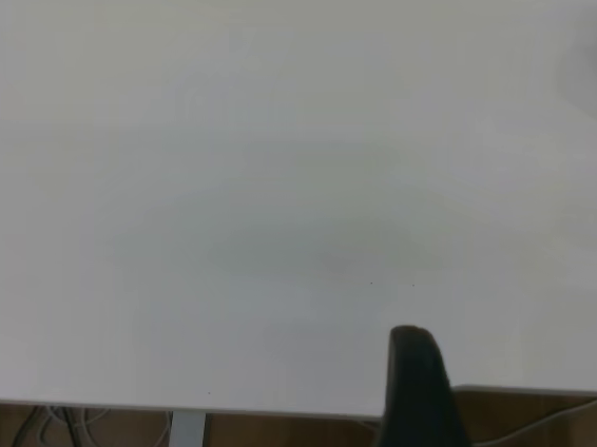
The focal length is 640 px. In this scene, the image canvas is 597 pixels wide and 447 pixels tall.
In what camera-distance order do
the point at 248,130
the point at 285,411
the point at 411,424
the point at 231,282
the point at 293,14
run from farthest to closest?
1. the point at 293,14
2. the point at 248,130
3. the point at 231,282
4. the point at 285,411
5. the point at 411,424

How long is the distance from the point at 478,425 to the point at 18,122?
1036mm

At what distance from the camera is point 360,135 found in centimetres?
54.5

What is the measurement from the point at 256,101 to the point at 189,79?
6.5 cm

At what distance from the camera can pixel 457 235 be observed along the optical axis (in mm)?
503

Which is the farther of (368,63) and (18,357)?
(368,63)

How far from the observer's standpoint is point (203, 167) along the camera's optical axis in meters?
0.53

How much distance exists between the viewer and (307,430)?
125.7 cm

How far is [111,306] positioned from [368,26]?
33.7cm

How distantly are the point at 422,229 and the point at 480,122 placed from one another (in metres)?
0.12

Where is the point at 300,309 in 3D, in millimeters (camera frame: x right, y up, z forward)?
(1, -64, 479)

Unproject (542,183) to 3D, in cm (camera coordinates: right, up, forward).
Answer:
(19.6, 3.2, 52.2)

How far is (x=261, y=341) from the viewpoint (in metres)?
0.47

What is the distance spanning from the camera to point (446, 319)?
1.552 ft

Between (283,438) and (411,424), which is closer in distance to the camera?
(411,424)

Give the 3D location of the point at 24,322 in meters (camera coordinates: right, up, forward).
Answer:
(-0.201, -0.072, 0.480)

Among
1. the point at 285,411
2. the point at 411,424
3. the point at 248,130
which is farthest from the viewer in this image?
the point at 248,130

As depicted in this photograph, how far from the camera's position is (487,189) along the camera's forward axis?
0.52 meters

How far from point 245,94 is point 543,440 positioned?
1.01m

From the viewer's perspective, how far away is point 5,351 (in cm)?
47.0

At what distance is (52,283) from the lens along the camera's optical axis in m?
0.49

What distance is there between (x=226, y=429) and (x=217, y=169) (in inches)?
33.85

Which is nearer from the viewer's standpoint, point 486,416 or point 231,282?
point 231,282
